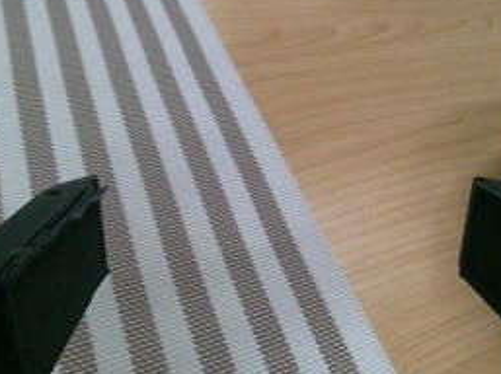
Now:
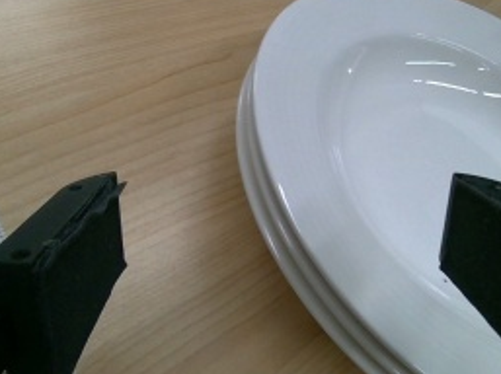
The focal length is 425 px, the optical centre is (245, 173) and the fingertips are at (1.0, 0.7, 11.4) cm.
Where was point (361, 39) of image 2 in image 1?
out of view
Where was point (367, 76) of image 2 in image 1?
out of view
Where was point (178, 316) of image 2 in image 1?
[442, 331]
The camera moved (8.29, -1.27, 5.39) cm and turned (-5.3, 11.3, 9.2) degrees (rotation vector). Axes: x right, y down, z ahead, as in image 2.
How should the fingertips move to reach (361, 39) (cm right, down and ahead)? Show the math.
Match in image 1: out of view, so can't triangulate
Depth ≈ 19.6 cm
Right of the camera = (x - centre x) · depth / focal length = (361 - 245) · 19.6 / 425 = 5.3 cm
Down from the camera = (y - centre y) · depth / focal length = (39 - 173) · 19.6 / 425 = -6.2 cm
From the fingertips = (right, down, depth) - fingertips = (5.3, -6.2, 19.6) - (1.0, 0.7, 11.4) = (4.3, -6.9, 8.2) cm
Between the fingers? no
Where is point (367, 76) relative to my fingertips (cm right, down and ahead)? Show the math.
Match in image 1: out of view, so can't triangulate
Depth ≈ 20.3 cm
Right of the camera = (x - centre x) · depth / focal length = (367 - 245) · 20.3 / 425 = 5.8 cm
Down from the camera = (y - centre y) · depth / focal length = (76 - 173) · 20.3 / 425 = -4.6 cm
From the fingertips = (right, down, depth) - fingertips = (5.8, -4.6, 20.3) - (1.0, 0.7, 11.4) = (4.8, -5.3, 8.9) cm
Between the fingers? no
